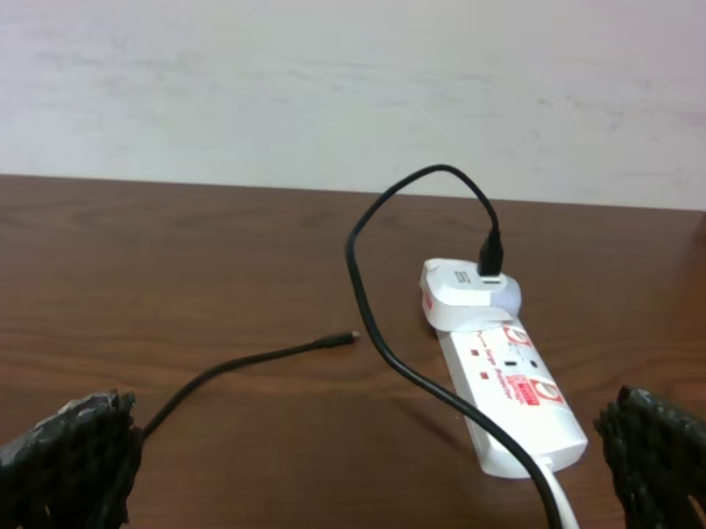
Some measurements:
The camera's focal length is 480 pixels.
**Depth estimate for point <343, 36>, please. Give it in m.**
0.524 m.

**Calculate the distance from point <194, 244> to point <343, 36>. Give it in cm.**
27.9 cm.

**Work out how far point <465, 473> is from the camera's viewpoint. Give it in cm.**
27.7 cm.

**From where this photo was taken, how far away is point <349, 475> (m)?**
0.272 m.

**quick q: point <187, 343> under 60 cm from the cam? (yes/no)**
Yes.

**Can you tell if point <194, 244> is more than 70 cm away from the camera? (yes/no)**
No.

